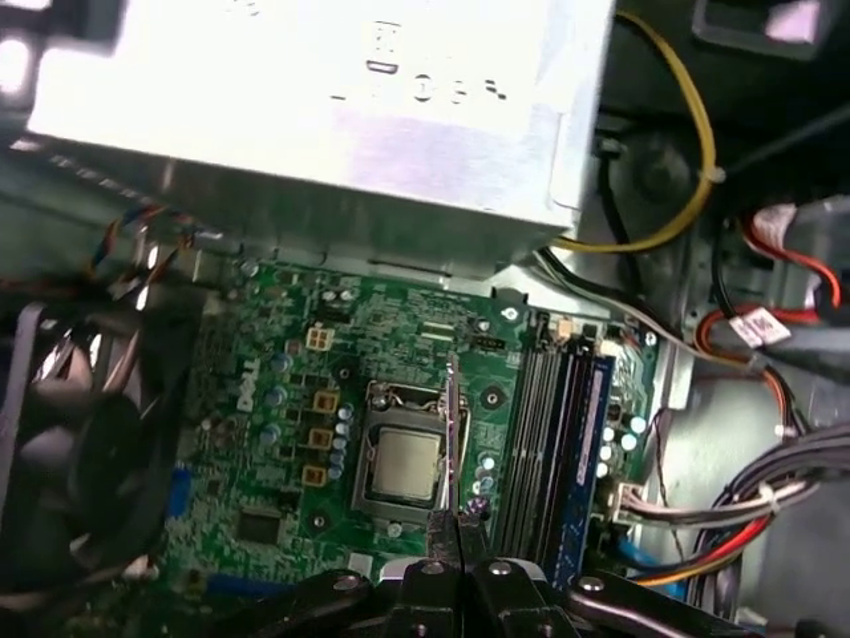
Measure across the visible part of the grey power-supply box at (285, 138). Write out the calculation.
Real span ≈ 13.3 cm
Edge pixels: (35, 138), (590, 138)
Span in pixels = 590 - 35 = 555 px
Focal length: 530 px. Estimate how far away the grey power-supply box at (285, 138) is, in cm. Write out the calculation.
Depth = focal length * real span / span in pixels = 530 * 13.3 / 555 = 12.7 cm
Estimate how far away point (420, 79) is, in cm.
12.3
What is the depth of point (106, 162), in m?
0.14
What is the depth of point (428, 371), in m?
0.26
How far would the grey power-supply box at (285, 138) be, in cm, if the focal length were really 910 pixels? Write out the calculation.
Depth = focal length * real span / span in pixels = 910 * 13.3 / 555 = 21.8 cm
